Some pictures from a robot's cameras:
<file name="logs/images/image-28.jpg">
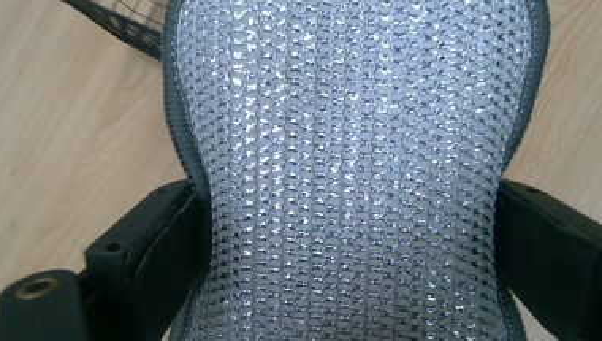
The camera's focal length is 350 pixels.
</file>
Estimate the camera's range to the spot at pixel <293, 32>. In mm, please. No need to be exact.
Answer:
Approx. 76 mm
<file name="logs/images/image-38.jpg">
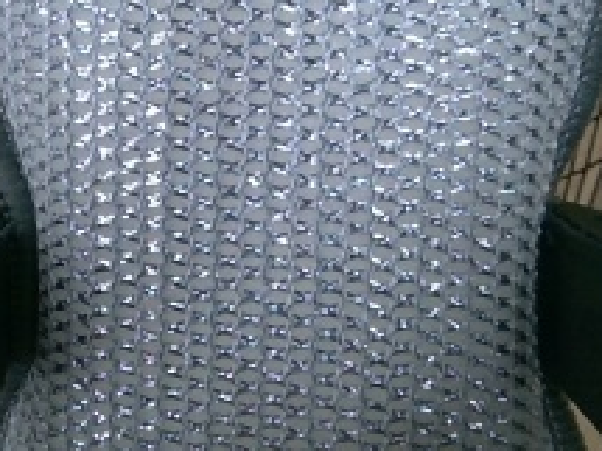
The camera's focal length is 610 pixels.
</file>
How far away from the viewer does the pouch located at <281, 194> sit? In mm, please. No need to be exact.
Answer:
Approx. 78 mm
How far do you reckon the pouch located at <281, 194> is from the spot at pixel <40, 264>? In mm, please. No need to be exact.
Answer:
Approx. 33 mm
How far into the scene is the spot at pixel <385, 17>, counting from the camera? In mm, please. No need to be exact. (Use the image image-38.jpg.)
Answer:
Approx. 77 mm
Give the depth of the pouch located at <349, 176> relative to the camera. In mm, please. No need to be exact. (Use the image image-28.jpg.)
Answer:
Approx. 77 mm
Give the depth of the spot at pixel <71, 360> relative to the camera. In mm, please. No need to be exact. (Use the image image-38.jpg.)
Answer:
Approx. 79 mm
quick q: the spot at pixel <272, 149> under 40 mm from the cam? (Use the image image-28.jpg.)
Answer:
No
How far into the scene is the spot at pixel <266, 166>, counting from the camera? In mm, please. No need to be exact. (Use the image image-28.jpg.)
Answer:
Approx. 77 mm
